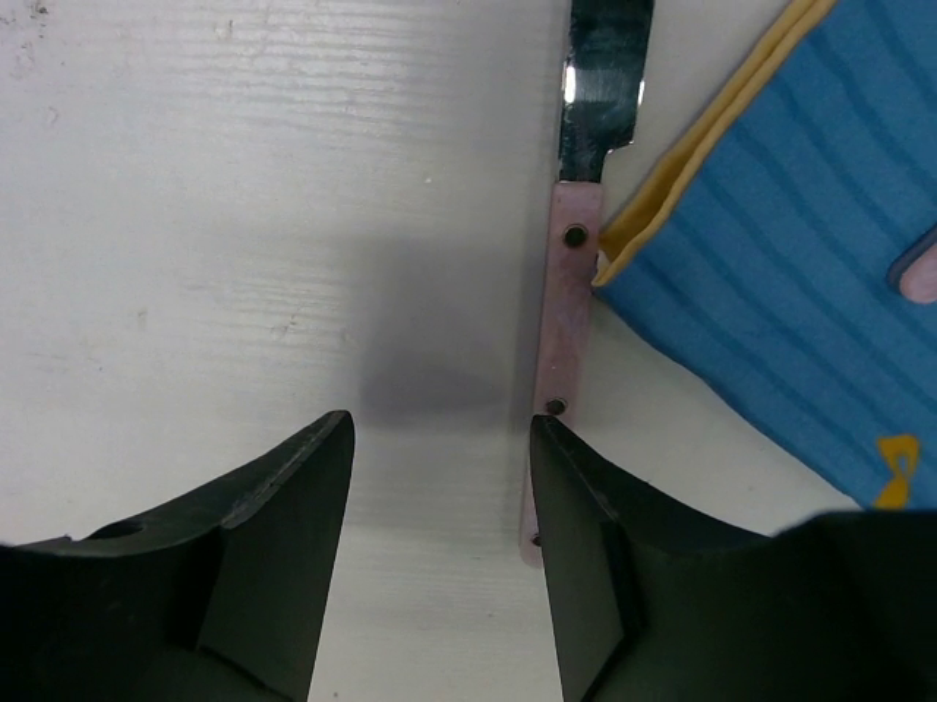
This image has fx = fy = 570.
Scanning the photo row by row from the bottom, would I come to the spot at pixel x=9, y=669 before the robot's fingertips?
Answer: Yes.
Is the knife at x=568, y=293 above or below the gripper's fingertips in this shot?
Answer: The knife at x=568, y=293 appears above the gripper's fingertips in the shot.
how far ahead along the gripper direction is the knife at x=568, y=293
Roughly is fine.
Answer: Approx. 2cm.
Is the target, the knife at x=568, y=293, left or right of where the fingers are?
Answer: Looks like right.
